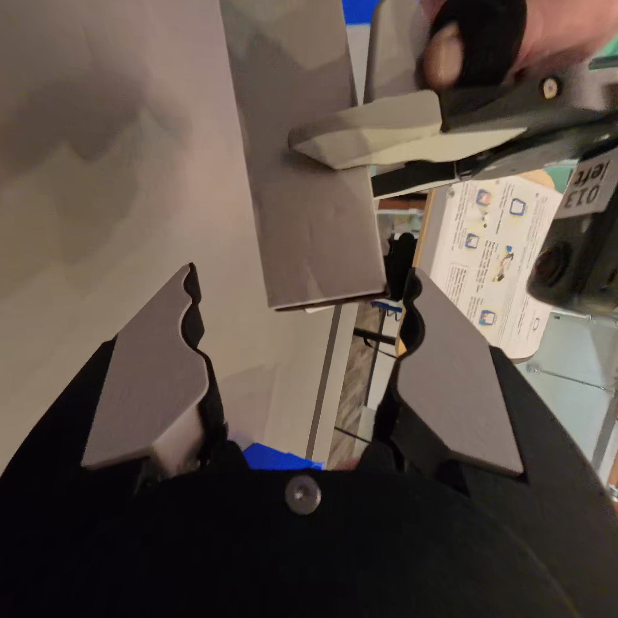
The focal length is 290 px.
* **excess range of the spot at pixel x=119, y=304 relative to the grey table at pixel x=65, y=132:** 5.2 cm
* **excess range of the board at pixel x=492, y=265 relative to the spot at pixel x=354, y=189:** 34.2 cm
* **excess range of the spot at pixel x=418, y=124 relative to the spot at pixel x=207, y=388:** 3.1 cm
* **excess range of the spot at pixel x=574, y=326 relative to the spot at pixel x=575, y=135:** 369.0 cm
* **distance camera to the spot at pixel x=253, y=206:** 12.7 cm
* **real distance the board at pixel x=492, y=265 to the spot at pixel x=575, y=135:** 38.6 cm
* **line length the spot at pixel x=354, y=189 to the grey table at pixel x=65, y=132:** 16.3 cm
